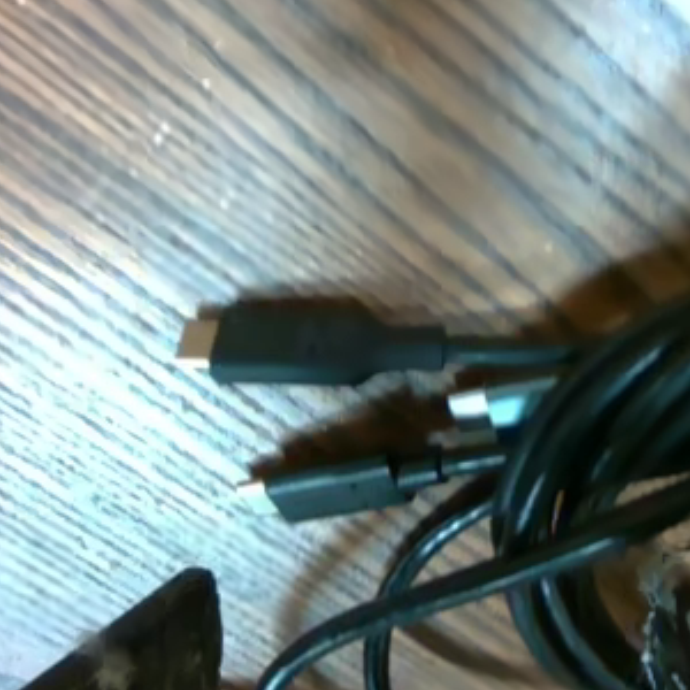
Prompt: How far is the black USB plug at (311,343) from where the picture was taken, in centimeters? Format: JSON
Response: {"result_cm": 11}

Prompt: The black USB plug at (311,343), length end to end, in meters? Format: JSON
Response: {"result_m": 0.04}

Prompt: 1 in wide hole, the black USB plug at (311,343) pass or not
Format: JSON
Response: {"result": true}

